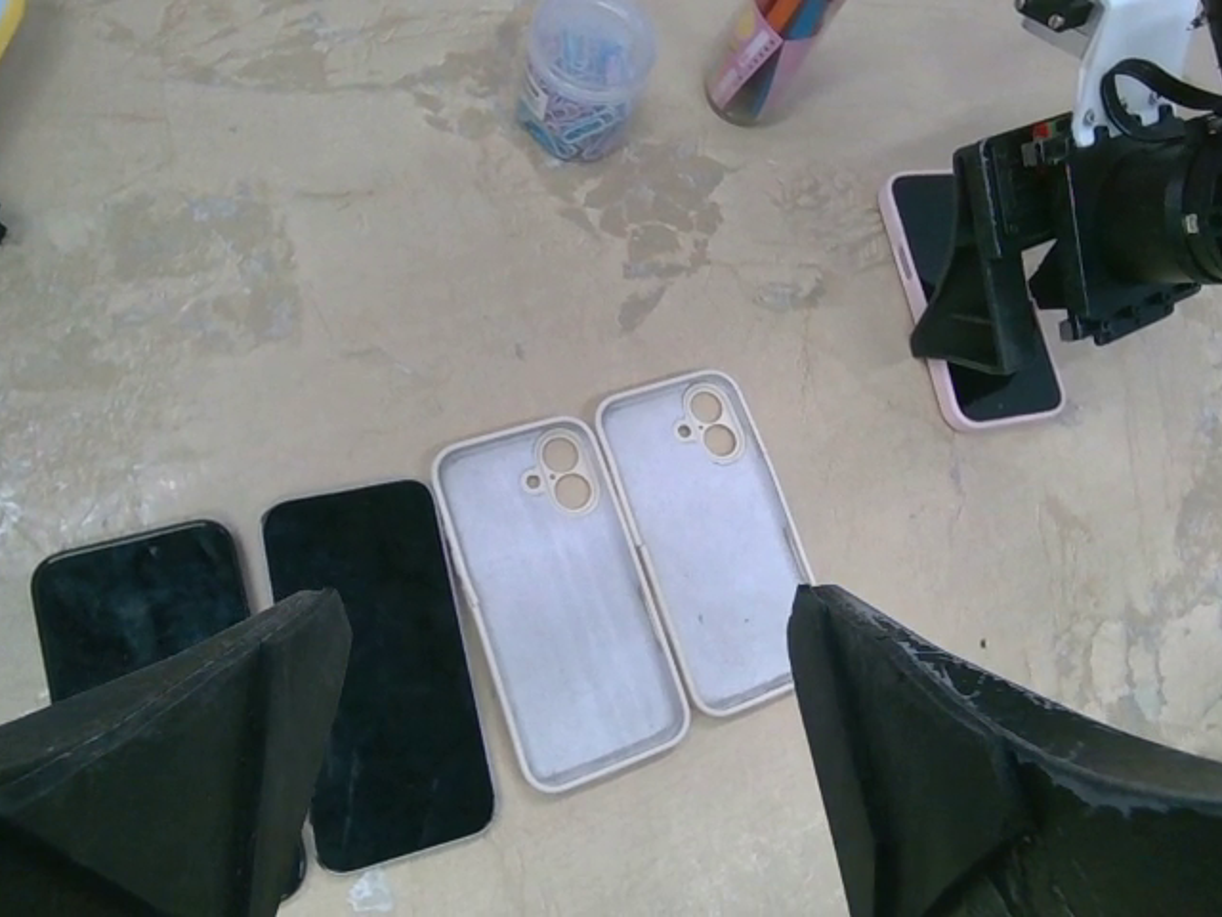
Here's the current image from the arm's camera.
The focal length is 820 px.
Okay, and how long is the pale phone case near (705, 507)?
15.4 centimeters
